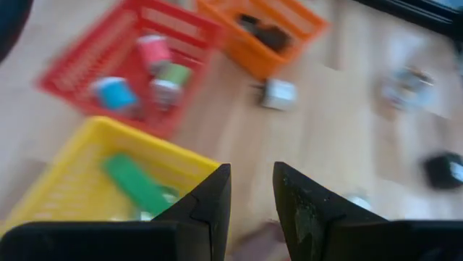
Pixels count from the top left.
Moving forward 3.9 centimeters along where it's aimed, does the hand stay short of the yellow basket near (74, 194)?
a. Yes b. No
a
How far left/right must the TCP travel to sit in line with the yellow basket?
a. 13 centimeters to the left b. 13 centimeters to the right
a
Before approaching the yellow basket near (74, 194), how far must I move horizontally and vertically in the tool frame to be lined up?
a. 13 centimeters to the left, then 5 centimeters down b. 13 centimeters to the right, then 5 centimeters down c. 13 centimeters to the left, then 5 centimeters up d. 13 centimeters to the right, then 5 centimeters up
a
